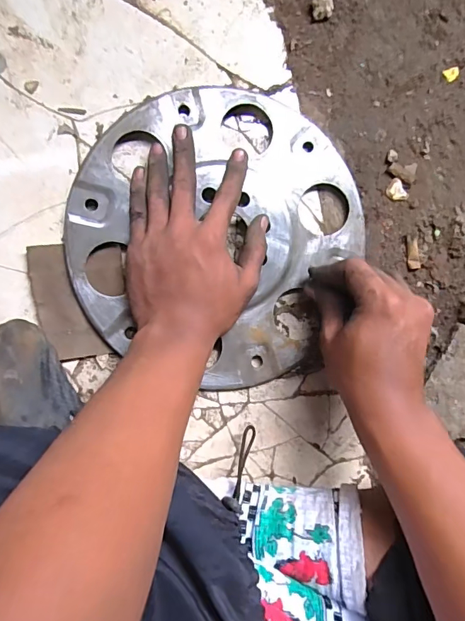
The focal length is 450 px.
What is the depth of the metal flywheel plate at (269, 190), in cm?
40.8
